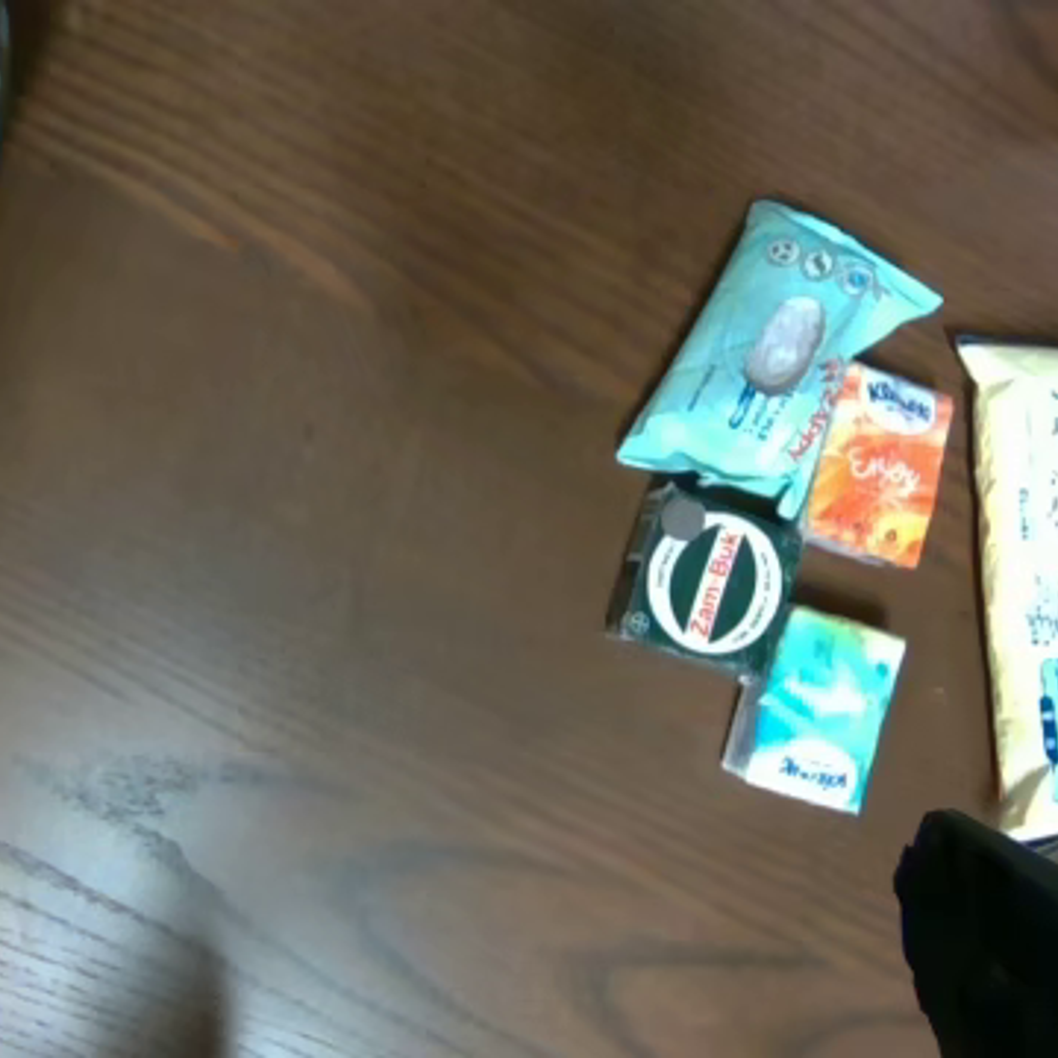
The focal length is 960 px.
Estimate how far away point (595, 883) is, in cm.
39.8
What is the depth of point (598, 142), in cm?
40.1
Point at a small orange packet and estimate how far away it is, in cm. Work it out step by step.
Location: (886, 442)
Endpoints: (857, 553), (903, 380)
Apparent size = √((903 − 857)² + (553 − 380)²) = 179 px
Physical size ≈ 7.2 cm
Depth = focal length × physical size / apparent size = 960 × 7.2 / 179 = 38.6 cm
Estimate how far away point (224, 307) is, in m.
0.38
